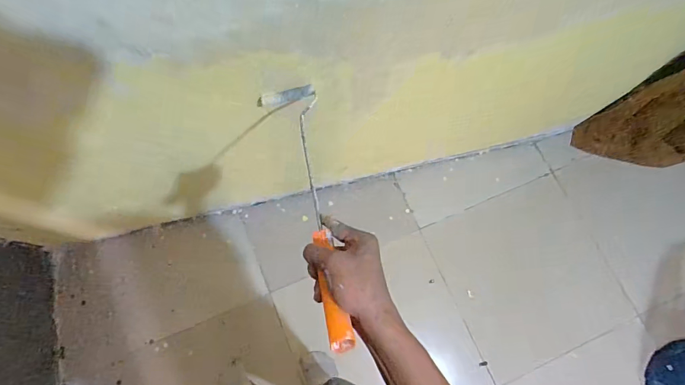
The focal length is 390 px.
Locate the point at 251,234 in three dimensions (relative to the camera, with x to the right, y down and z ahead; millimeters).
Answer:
(-340, 156, 1452)

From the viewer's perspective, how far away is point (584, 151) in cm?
159.7

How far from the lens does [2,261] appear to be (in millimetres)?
1172

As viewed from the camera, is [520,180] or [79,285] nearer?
[79,285]

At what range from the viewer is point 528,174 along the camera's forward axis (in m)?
1.507

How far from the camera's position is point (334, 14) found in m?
0.652

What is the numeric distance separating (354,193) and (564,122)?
848mm

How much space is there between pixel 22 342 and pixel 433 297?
134.4 cm

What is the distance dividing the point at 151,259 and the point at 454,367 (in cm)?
113.2

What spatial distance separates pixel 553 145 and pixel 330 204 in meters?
0.920

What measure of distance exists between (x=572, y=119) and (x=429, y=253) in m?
0.743

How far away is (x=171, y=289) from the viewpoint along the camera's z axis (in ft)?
4.573

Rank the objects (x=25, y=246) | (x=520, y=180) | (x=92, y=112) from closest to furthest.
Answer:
(x=92, y=112) < (x=25, y=246) < (x=520, y=180)

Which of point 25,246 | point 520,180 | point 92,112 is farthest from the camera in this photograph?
point 520,180

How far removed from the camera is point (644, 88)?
1209 mm

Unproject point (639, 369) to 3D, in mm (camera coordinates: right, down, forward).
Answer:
(1121, 671, 1469)

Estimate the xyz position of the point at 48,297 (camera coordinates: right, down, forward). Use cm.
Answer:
(-99.3, 35.4, 131.4)

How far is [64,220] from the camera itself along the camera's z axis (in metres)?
1.227

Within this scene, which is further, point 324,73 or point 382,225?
point 382,225

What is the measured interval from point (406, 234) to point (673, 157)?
39.50 inches

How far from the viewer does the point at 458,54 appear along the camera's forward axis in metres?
0.865

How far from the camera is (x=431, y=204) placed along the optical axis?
1.492m
